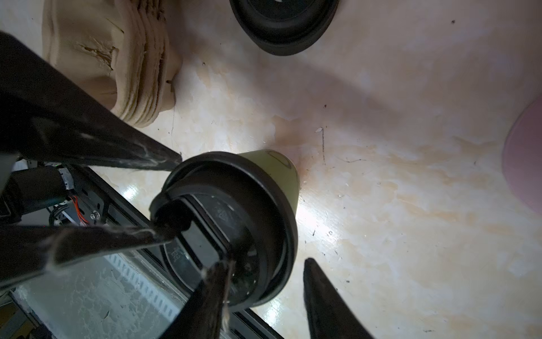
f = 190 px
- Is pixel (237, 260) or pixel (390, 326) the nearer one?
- pixel (237, 260)
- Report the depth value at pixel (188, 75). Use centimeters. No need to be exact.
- 22 cm
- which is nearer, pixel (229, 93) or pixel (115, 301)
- pixel (229, 93)
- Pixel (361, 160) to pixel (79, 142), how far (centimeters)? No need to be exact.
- 21 cm
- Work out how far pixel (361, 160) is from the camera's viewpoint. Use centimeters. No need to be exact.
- 18 cm
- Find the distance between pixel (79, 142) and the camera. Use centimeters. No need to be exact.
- 10 cm
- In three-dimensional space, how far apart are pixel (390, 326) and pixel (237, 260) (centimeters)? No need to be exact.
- 21 cm
